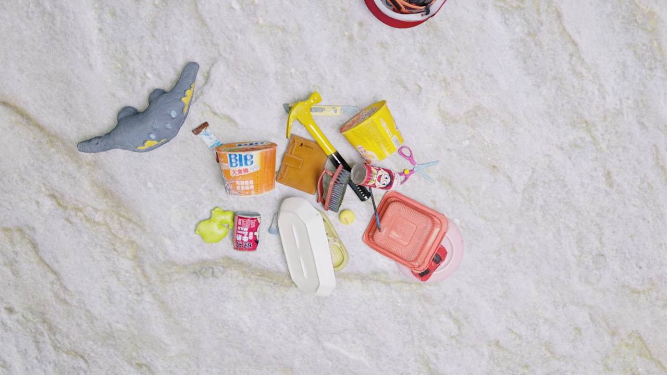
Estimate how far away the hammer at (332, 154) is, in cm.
119.5
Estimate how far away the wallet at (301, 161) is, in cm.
121.9
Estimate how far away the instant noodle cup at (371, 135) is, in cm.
117.2
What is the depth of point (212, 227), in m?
1.210
